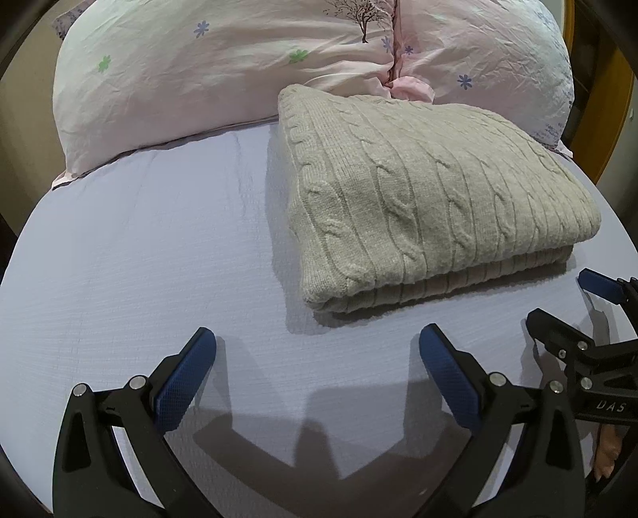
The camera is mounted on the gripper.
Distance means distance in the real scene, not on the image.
Between point (513, 166) and point (213, 344), what's the distance? -> roughly 20.6 cm
Could you estimate how far point (344, 444) is from the camera? -> Looks like 9.1 cm.
depth from camera for point (513, 166) -> Roughly 11.0 cm.
How much distance separates the camera from point (506, 235)? -> Approximately 10.4 cm.
Guess how far point (213, 344) is from the lens. -> 11.1 cm, roughly.
